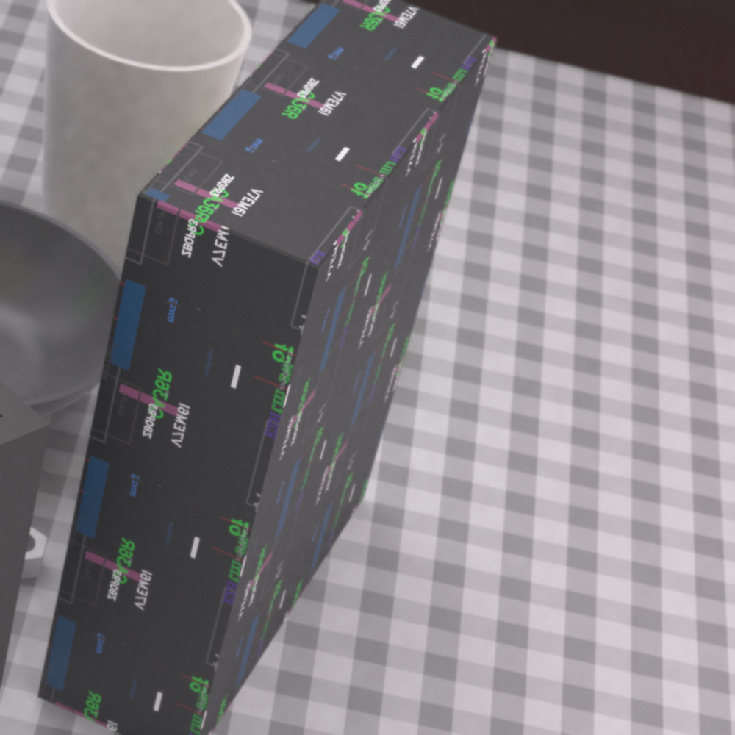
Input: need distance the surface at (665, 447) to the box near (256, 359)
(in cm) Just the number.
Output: 35.3
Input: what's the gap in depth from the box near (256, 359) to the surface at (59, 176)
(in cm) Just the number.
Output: 30.6
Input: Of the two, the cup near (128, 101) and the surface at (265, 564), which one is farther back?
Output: cup near (128, 101)
